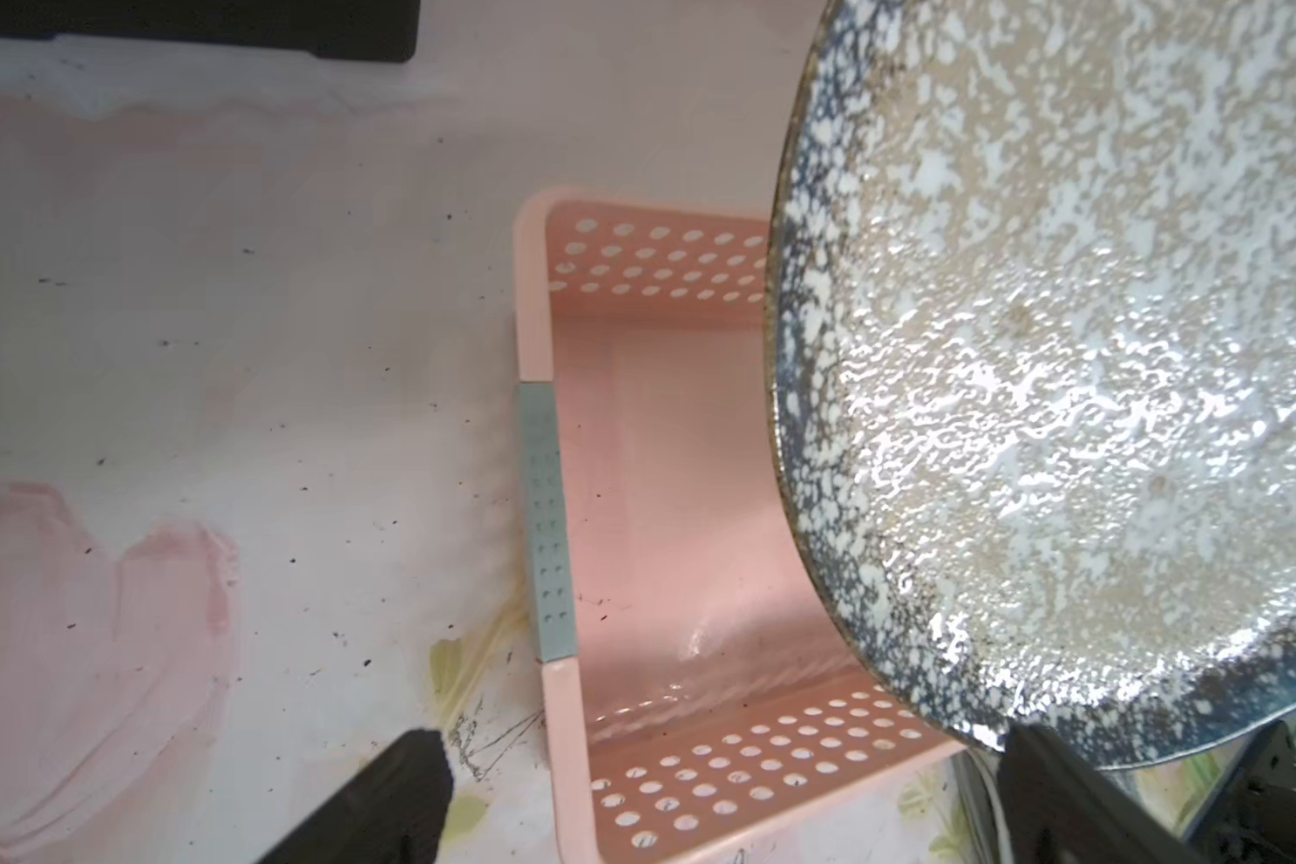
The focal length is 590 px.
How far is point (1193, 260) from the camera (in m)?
0.16
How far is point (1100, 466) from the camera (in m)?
0.18
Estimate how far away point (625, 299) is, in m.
0.28
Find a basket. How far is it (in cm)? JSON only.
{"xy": [721, 720], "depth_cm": 27.9}
